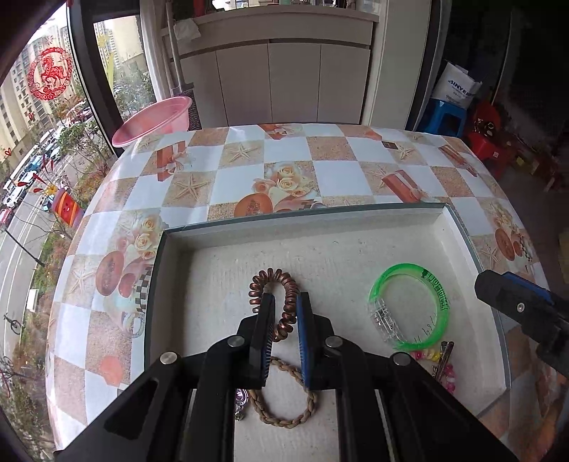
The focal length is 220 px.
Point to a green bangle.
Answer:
(409, 306)

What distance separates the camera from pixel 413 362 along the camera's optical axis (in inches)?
2.43

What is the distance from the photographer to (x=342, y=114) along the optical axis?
4.022 ft

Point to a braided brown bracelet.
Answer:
[285, 402]

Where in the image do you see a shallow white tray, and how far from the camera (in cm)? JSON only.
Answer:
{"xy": [320, 220], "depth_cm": 19.3}

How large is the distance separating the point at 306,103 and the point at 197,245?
1311 mm

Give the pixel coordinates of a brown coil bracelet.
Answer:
[281,284]

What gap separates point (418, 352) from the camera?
13.7 centimetres

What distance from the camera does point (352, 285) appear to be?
179 mm

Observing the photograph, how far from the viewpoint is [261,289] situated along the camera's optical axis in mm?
168

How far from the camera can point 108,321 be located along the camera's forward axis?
0.151m

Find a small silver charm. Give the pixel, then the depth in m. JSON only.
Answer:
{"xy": [241, 402], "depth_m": 0.126}

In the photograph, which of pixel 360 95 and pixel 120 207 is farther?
pixel 360 95

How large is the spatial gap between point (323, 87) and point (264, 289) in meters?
1.329

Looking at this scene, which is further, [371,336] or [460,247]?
[460,247]

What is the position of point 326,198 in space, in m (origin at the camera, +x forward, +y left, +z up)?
(0.239, -0.044, 0.050)

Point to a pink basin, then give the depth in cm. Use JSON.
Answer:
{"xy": [153, 121], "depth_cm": 80.7}

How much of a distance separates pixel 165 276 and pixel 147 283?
0.035 metres

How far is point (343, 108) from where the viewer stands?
1181 mm

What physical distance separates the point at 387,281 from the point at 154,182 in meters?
0.307

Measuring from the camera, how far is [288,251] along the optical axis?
199 mm

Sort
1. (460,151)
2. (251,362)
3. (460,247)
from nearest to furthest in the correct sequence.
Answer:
1. (251,362)
2. (460,247)
3. (460,151)

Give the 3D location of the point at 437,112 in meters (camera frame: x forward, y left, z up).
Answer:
(1.005, -0.998, 0.864)
